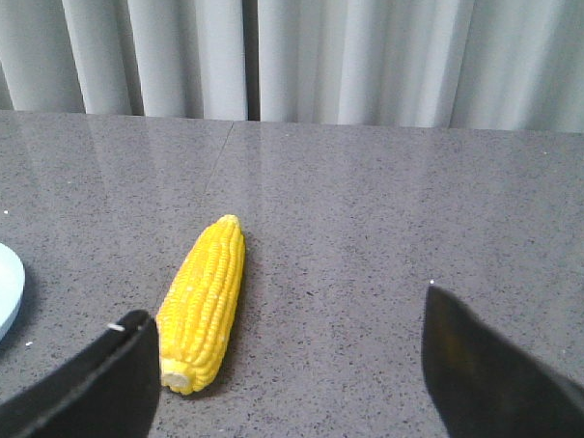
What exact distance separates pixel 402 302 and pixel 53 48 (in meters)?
0.599

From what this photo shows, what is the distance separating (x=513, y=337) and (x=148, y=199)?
37.3 cm

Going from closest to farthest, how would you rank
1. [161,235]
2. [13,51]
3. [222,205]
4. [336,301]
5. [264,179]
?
[336,301], [161,235], [222,205], [264,179], [13,51]

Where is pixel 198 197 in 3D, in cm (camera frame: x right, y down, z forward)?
(-10.3, -2.4, 52.1)

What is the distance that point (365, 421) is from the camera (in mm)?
304

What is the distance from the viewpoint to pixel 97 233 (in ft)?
1.514

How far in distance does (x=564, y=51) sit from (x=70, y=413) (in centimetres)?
73.1

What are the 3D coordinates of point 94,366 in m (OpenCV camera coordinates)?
(-0.036, 0.026, 0.086)

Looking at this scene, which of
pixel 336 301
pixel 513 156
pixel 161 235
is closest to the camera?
pixel 336 301

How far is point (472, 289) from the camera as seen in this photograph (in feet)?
1.335

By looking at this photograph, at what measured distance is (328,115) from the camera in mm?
698

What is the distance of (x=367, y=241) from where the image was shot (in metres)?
0.460

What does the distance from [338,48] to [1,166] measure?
449mm

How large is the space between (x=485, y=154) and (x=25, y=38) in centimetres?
64.3

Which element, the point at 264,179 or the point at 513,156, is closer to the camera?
the point at 264,179

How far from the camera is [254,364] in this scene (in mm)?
338

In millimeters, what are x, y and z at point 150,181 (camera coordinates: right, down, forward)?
(-164, -43, 547)

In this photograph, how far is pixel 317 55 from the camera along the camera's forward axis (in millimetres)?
653

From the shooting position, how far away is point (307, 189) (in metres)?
0.540

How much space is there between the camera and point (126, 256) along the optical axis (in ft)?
1.421

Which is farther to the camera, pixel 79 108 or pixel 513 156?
pixel 79 108

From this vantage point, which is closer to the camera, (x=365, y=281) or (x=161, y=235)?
(x=365, y=281)

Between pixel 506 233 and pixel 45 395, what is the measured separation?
47.2 centimetres
